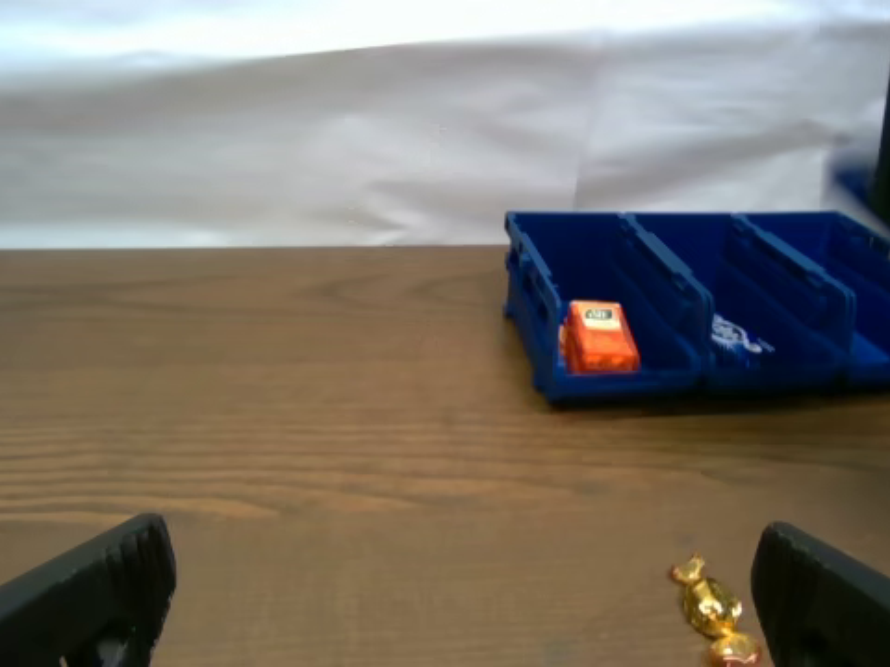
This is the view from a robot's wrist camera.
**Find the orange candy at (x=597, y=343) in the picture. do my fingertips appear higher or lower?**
Lower.

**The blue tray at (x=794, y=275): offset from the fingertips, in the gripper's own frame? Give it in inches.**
Right by 8.8 inches, down by 3.1 inches and forward by 13.5 inches.

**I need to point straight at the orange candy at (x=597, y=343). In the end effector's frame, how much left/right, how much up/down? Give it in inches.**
Right by 3.0 inches and down by 4.1 inches.

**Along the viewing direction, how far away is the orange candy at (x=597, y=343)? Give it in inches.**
Approximately 15.3 inches.

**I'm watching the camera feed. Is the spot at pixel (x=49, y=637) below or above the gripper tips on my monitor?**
Below.

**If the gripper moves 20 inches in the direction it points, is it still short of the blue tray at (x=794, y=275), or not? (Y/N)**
N.

